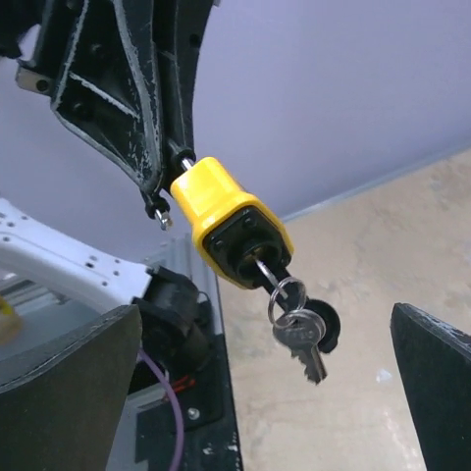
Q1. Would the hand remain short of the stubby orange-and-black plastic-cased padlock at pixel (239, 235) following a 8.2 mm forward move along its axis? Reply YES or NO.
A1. YES.

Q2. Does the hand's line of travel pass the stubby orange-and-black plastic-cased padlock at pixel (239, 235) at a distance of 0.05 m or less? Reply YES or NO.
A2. YES.

